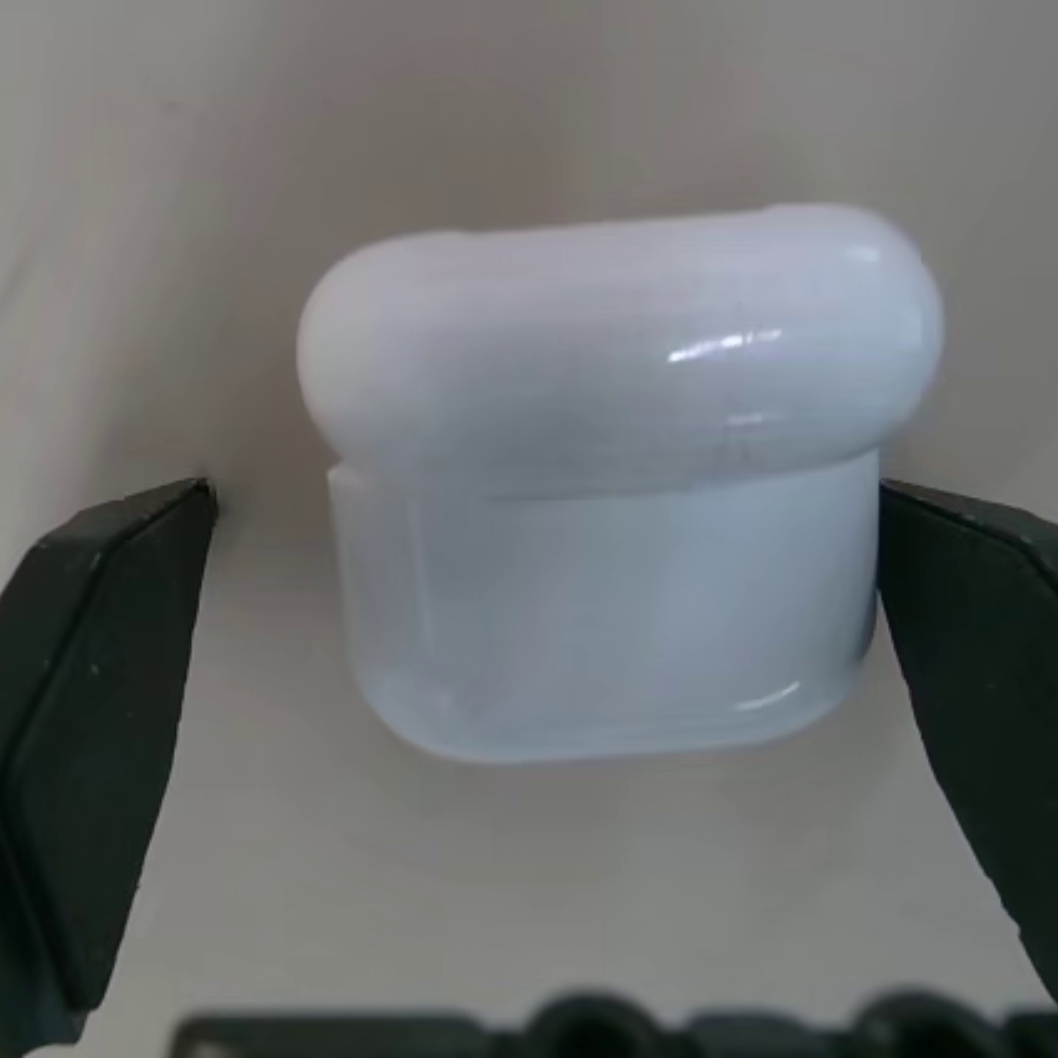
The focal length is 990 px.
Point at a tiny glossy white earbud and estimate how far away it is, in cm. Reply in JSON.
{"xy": [606, 434], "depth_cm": 7.4}
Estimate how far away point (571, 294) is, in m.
0.07
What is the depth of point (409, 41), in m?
0.09
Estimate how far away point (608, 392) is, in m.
0.07
